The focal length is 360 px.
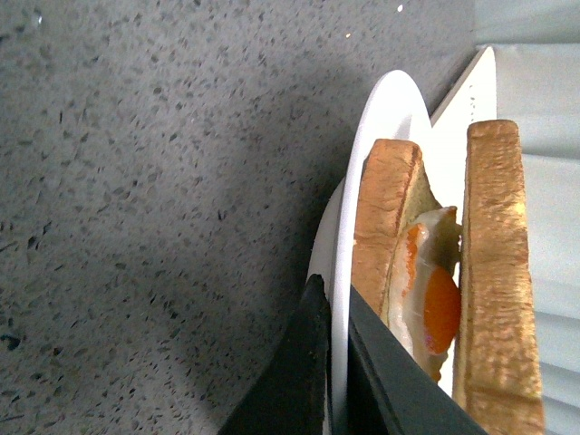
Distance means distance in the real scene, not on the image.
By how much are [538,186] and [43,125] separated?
1.694 ft

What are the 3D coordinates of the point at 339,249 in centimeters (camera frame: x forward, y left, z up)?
(8.1, -1.1, -0.6)

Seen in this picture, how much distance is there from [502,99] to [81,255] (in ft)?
1.53

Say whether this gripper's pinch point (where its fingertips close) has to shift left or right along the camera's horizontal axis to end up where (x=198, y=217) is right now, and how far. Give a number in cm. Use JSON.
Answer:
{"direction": "left", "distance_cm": 3.8}

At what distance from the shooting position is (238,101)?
124 millimetres

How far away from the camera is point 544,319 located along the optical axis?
0.55 metres

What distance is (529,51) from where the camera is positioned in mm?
368

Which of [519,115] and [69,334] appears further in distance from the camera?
[519,115]

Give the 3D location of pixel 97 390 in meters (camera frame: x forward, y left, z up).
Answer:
(0.096, 0.051, -0.045)

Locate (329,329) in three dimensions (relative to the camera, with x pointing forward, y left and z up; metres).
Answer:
(0.077, -0.008, -0.023)

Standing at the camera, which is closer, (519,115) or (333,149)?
(333,149)

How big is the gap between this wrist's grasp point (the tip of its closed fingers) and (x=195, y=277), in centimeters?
4.2

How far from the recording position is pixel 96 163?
0.289 feet

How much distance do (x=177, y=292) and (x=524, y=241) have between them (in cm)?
11.5

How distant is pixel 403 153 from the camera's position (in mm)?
134

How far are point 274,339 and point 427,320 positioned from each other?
0.06 m

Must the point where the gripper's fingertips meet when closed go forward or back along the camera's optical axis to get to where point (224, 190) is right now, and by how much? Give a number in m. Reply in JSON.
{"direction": "forward", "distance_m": 0.021}

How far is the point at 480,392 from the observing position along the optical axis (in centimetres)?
10.2

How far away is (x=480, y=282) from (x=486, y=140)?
61 millimetres

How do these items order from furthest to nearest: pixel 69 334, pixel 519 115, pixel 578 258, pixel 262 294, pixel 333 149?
pixel 578 258, pixel 519 115, pixel 333 149, pixel 262 294, pixel 69 334

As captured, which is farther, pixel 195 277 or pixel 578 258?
pixel 578 258

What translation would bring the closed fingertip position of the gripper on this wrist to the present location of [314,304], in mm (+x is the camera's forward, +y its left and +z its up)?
(-20, 3, 3)

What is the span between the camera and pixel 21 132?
0.07 m

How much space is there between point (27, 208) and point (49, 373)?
40mm

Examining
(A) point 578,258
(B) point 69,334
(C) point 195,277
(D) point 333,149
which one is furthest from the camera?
(A) point 578,258

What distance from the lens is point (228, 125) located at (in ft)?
0.40

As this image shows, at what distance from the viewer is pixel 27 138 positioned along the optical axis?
7.6 cm
